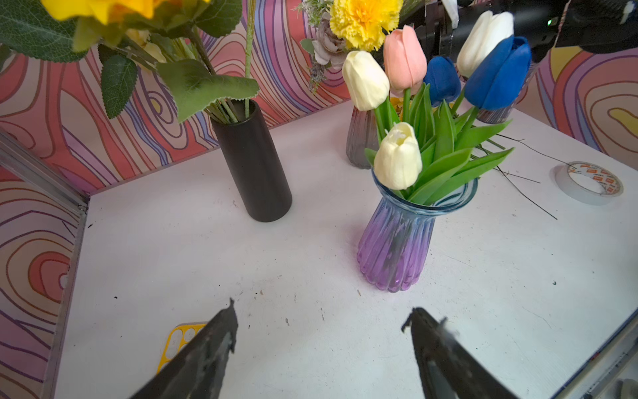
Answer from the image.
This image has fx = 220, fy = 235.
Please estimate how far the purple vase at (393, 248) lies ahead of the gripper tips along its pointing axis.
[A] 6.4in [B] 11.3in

A

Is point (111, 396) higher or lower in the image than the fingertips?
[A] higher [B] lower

B

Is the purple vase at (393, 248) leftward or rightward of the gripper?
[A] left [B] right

B

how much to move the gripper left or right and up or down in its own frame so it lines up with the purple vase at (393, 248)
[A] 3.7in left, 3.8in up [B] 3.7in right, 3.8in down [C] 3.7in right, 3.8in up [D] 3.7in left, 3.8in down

B

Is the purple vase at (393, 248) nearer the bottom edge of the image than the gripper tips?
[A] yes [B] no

B

